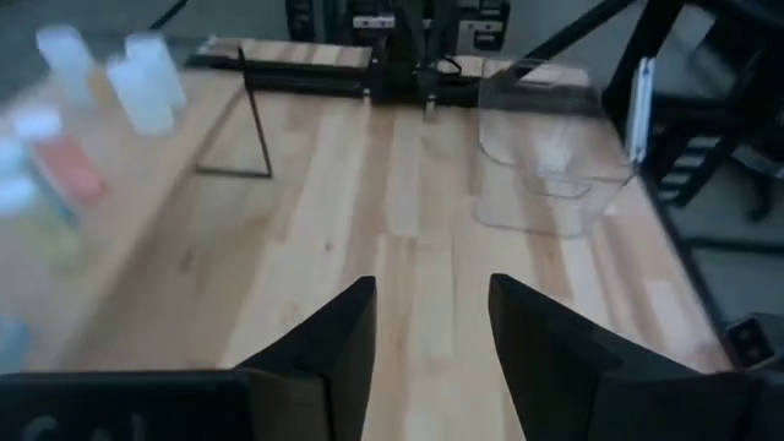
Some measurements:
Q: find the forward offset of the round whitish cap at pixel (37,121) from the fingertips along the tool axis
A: 17.3 centimeters
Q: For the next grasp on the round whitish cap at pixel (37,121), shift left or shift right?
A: left
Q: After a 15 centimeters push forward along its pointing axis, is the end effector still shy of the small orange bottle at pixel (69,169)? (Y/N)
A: Y
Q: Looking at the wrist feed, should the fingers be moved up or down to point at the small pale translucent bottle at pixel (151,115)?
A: up
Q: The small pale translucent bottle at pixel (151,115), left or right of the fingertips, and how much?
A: left by 22.6 centimeters
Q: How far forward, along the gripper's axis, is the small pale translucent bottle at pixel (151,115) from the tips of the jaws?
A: 26.0 centimeters
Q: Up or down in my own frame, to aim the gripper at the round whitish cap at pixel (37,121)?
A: up
